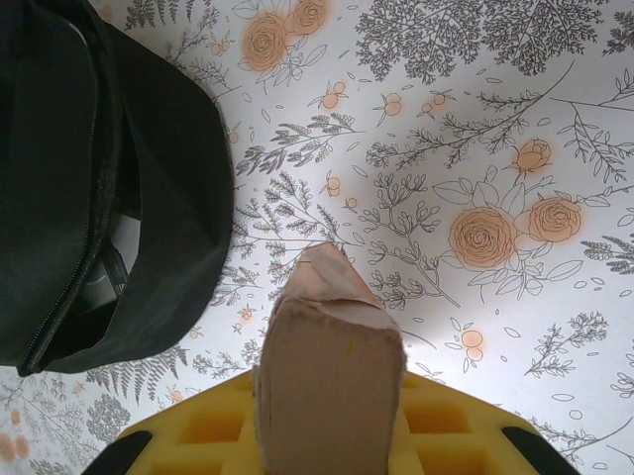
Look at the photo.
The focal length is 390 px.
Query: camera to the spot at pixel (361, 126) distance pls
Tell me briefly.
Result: The spot at pixel (361, 126) sits 27cm from the camera.
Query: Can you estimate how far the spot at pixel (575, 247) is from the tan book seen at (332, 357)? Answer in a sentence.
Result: A string stretched from the tan book seen at (332, 357) to the spot at pixel (575, 247) would measure 23cm.
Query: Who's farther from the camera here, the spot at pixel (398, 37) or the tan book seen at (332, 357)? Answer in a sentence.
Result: Of the spot at pixel (398, 37) and the tan book seen at (332, 357), the one sitting further away is the spot at pixel (398, 37).
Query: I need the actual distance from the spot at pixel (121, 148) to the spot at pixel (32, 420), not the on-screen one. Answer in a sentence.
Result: In the real scene, the spot at pixel (121, 148) and the spot at pixel (32, 420) are separated by 44cm, point to point.
